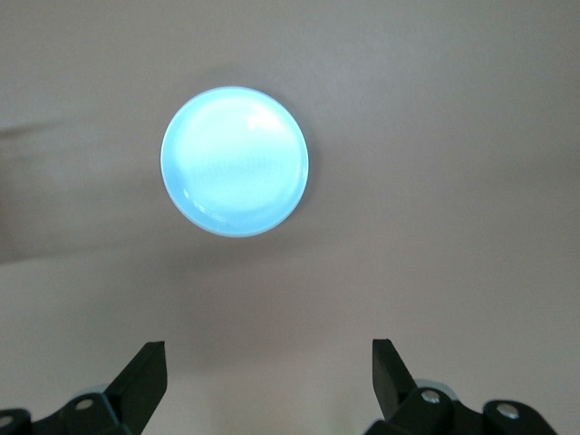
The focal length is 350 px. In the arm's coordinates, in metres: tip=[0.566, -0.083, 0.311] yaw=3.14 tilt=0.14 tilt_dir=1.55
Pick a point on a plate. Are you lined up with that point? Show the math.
Plate: at (235, 160)
Going straight down, the gripper lands at: (282, 204)
Gap right in the picture ≈ -0.060 m
Gap up in the picture ≈ 0.057 m
Picture right, in the arm's axes = (cos(yaw), sin(yaw)) = (cos(3.14), sin(3.14)) = (-1.000, 0.002)
Picture up, in the arm's axes = (-sin(yaw), cos(yaw)) = (-0.002, -1.000)
Move = gap right × picture right + gap up × picture up = -0.060 × (-1.000, 0.002) + 0.057 × (-0.002, -1.000) = (0.060, -0.057) m
Target = tip + move = (0.566, -0.083) + (0.060, -0.057) = (0.626, -0.140) m
Length of the move = √(0.060² + (-0.057)²) = 0.083 m
Lined up (within 0.02 m)? 0.083 ≥ 0.02, so no
